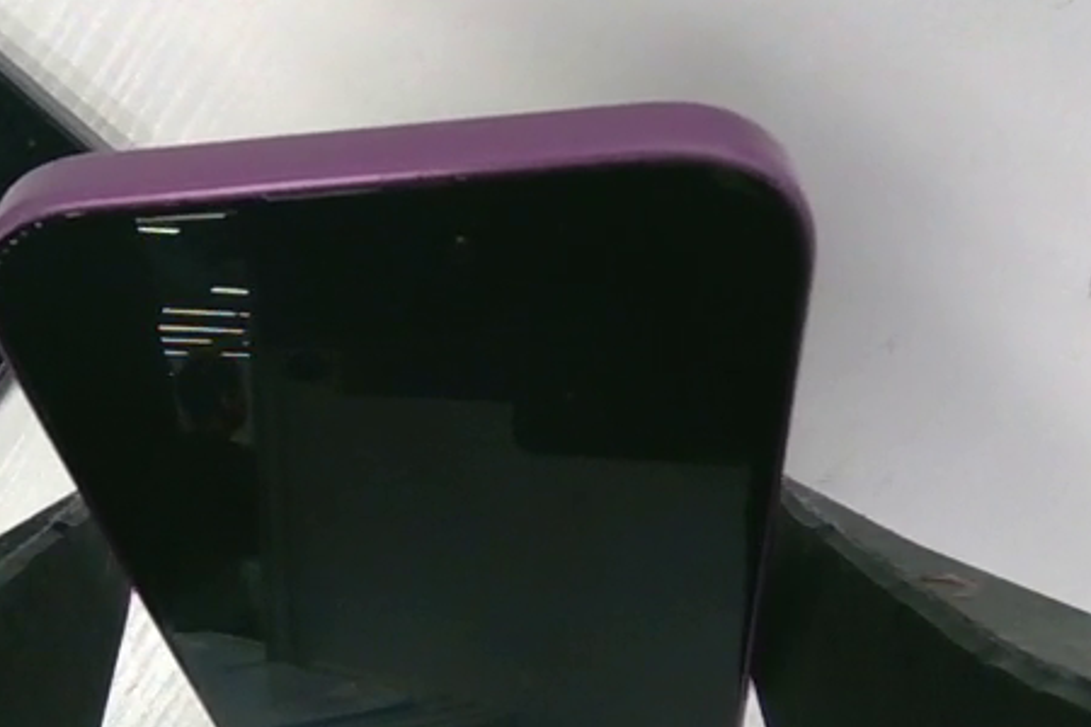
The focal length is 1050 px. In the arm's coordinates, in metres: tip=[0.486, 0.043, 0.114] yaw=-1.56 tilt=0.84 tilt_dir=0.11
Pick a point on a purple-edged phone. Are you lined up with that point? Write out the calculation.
Purple-edged phone: at (398, 350)
Where the gripper would land if it went straight down: (424, 495)
Error right in the picture: about 0.005 m, after correcting for the viewing angle (in raw pixels, the point is left of the landing spot)
Error up in the picture: about 0.022 m
Picture right, in the arm's axes = (cos(yaw), sin(yaw)) = (cos(-1.56), sin(-1.56)) = (0.011, -1.000)
Picture up, in the arm's axes = (-sin(yaw), cos(yaw)) = (1.000, 0.011)
Move = error right * picture right + error up * picture up = 0.005 * (0.011, -1.000) + 0.022 * (1.000, 0.011) = (0.022, -0.005) m
Target = tip + move = (0.486, 0.043) + (0.022, -0.005) = (0.508, 0.038) m
Length of the move = sqrt(0.022^2 + (-0.005)^2) = 0.023 m
Lined up (within 0.02 m)? 0.023 >= 0.02, so no
